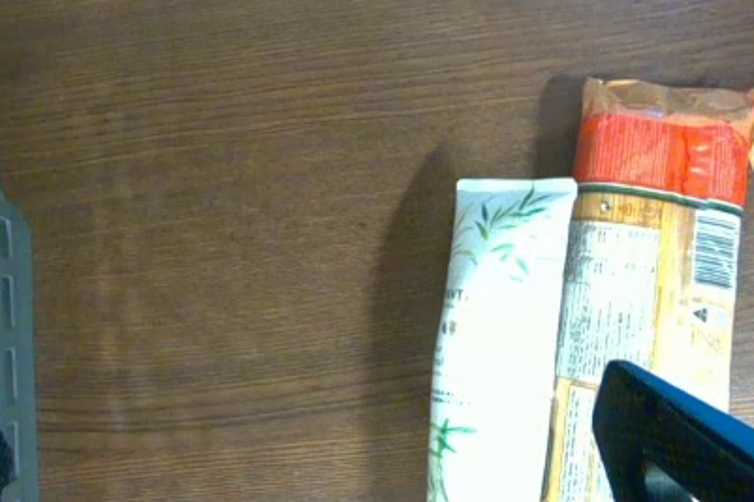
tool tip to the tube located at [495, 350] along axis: 16.0 cm
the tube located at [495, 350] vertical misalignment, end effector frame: 13.1 cm down
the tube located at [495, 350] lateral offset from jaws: 9.6 cm to the right
